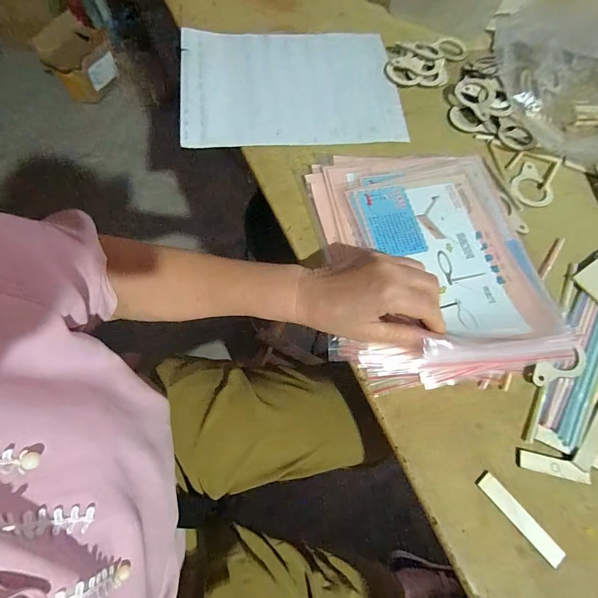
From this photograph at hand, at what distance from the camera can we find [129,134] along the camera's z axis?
4.502 ft

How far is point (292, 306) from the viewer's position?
31.0cm

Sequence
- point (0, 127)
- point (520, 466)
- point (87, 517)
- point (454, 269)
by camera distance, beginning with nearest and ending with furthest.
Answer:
point (87, 517) → point (520, 466) → point (454, 269) → point (0, 127)

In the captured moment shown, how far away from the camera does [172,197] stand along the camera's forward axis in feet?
4.33

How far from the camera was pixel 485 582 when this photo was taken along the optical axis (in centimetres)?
26.7

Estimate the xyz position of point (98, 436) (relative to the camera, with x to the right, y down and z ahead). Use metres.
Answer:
(-0.155, 0.106, 0.251)

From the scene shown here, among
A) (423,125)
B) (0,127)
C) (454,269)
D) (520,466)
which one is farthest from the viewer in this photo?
(0,127)

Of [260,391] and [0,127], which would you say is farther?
[0,127]

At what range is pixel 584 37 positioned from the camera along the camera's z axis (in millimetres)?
407

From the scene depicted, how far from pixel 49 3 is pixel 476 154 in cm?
172.6

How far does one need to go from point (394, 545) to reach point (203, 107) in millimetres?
1033

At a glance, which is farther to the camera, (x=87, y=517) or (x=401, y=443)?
(x=401, y=443)

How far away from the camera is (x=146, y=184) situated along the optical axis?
4.240 feet

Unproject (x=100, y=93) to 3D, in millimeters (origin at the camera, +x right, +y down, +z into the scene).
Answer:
(-786, -803, 1362)

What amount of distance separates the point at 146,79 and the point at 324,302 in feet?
5.13

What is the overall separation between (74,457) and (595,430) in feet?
1.42

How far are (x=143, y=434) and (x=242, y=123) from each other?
1.222 feet

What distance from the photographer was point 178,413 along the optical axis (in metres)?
0.39

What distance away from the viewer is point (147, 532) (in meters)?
0.28

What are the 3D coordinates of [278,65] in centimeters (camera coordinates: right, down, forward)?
(-3.0, -31.5, 48.5)

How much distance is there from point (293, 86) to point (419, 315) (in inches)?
13.88

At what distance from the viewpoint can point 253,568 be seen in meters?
0.45

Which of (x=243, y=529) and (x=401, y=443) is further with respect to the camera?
(x=243, y=529)
